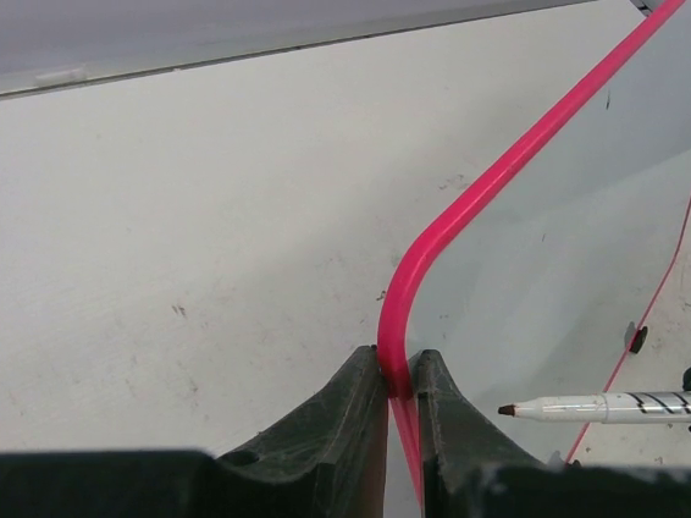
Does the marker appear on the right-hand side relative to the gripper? Yes.
